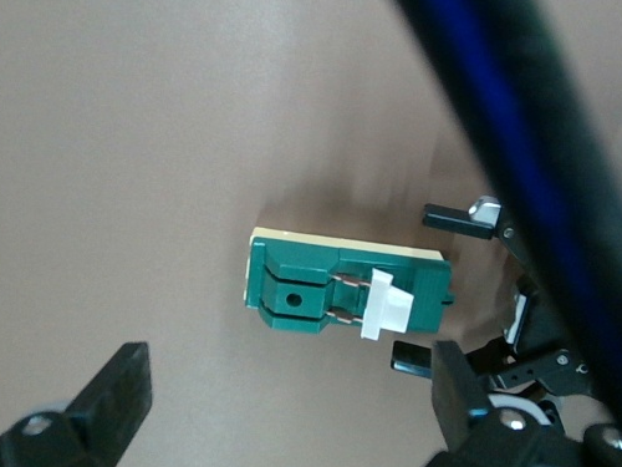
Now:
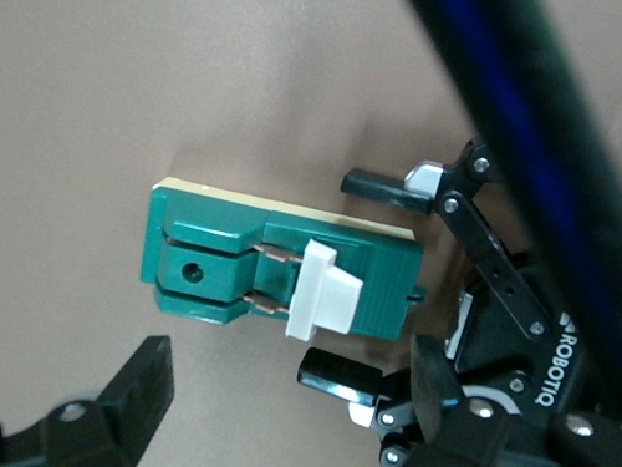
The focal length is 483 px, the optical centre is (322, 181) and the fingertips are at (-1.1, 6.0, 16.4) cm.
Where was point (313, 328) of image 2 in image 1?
[380, 330]
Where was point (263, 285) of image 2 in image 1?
[338, 303]
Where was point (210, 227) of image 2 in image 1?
[305, 266]
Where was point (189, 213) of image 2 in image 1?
[287, 256]
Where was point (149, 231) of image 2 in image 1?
[252, 270]
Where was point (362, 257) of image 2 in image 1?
[409, 277]
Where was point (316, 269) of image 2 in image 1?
[381, 290]
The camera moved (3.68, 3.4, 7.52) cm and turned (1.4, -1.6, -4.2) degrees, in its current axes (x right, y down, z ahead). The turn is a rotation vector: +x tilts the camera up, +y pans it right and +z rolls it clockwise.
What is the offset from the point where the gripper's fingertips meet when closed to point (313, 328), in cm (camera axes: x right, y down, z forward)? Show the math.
In image 1: (380, 330)
Lens distortion: small
Corrected for the turn = (380, 330) rotated by (-1.4, 1.6, 4.2) degrees = (383, 348)
Shift in x = 383 - 313 = 70 px
Pixels from centre = 383 - 322 = 61 px
Depth = (focal length * move right - pixels from centre * move ahead) / shift = (483 * 3.68 - 61 * 7.52) / 70 = (1777.44 - 458.72) / 70 = 1318.72 / 70 = 18.8 cm
Right of the camera = (x - centre x) * depth / focal length = (313 - 322) * 18.8 / 483 = -0.4 cm
Down from the camera = (y - centre y) * depth / focal length = (328 - 181) * 18.8 / 483 = 5.7 cm
From the fingertips = (right, down, depth) - fingertips = (-0.4, 5.7, 18.8) - (-1.1, 6.0, 16.4) = (0.7, -0.3, 2.4) cm
Between the fingers? no
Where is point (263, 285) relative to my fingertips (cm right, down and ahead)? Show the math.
In image 1: (338, 303)
Lens distortion: small
Corrected for the turn = (338, 303) rotated by (-1.4, 1.6, 4.2) degrees = (342, 317)
Shift in x = 342 - 263 = 79 px
Pixels from centre = 342 - 322 = 20 px
Depth = (focal length * move right - pixels from centre * move ahead) / shift = (483 * 3.68 - 20 * 7.52) / 79 = (1777.44 - 150.4) / 79 = 1627.04 / 79 = 20.6 cm
Right of the camera = (x - centre x) * depth / focal length = (263 - 322) * 20.6 / 483 = -2.5 cm
Down from the camera = (y - centre y) * depth / focal length = (285 - 181) * 20.6 / 483 = 4.4 cm
From the fingertips = (right, down, depth) - fingertips = (-2.5, 4.4, 20.6) - (-1.1, 6.0, 16.4) = (-1.4, -1.6, 4.2) cm
Between the fingers? no
